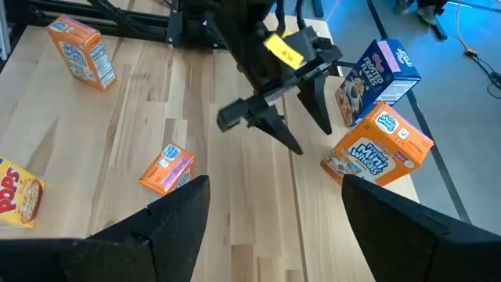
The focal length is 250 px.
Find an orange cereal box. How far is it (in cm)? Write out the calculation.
Location: (167, 173)
Endpoints: (154, 191), (186, 152)
Size in pixels = √((186 - 154)² + (191 - 152)²) = 50 px
Physical size ≈ 6.8 cm
Distance from the camera = focal length · physical size / size in pixels = 250 · 6.8 / 50 = 34.0 cm
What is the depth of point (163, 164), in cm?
34.7
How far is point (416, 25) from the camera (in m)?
2.662
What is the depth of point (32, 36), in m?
0.545
